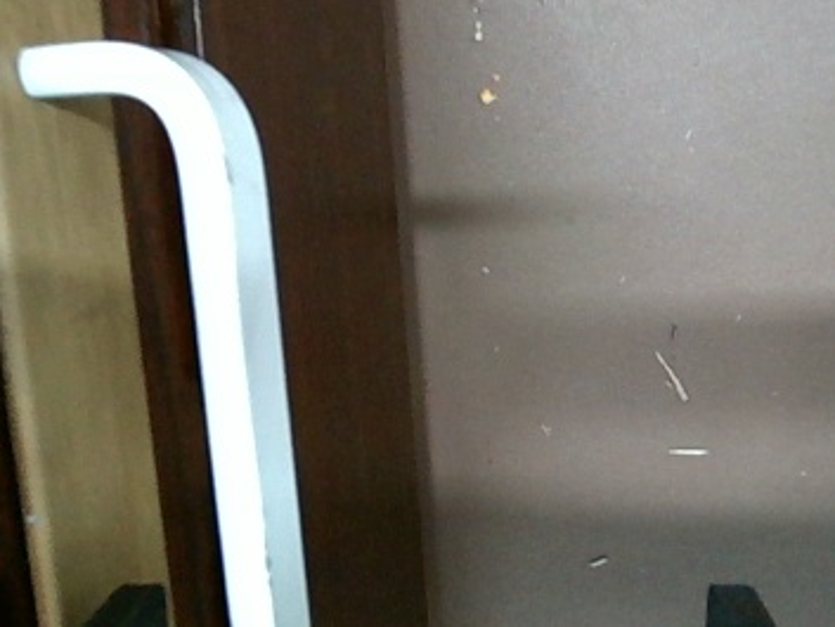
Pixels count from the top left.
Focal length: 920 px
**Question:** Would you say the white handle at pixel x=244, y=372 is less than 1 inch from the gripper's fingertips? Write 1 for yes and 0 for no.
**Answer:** 0

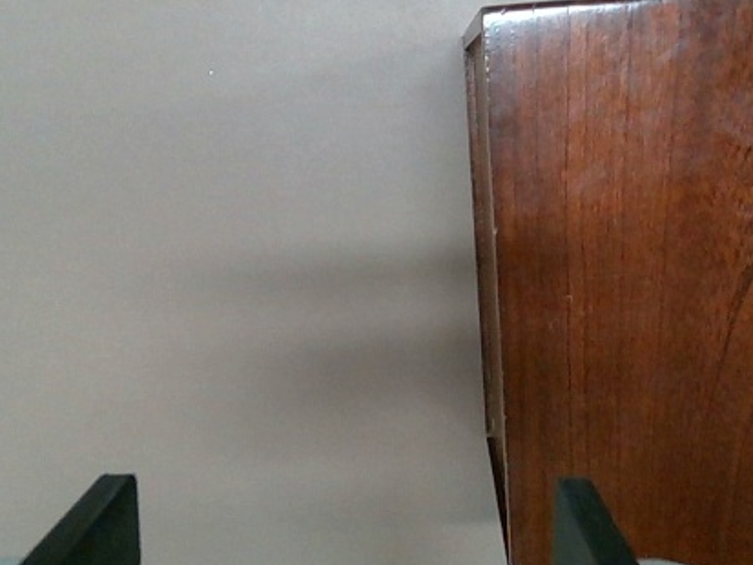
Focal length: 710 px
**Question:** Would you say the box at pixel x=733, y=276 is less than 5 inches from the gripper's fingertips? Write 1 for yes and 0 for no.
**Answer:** 0

